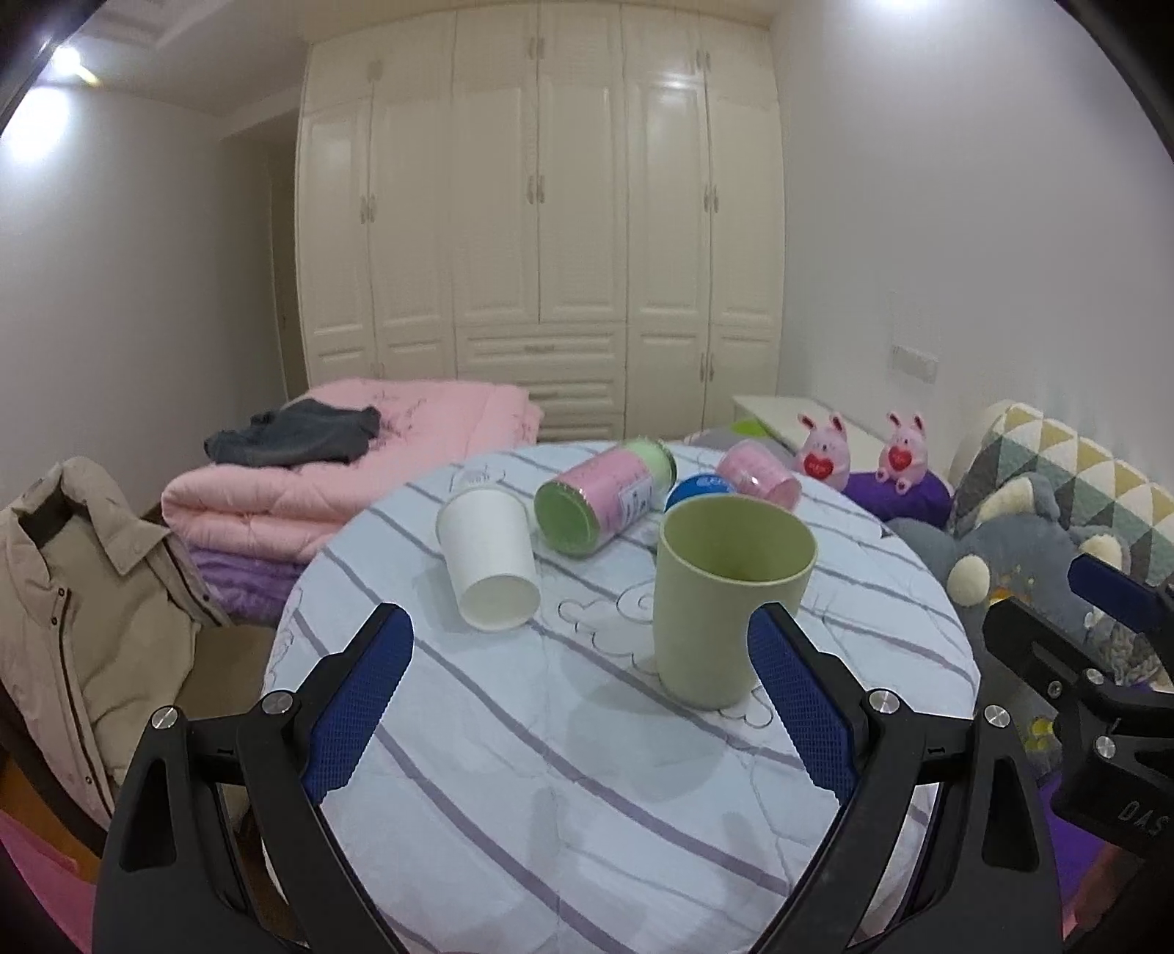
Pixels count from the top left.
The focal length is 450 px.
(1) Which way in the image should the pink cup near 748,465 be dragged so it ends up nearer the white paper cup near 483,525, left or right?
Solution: Left.
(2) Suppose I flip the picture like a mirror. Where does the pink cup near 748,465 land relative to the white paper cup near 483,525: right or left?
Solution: Left.
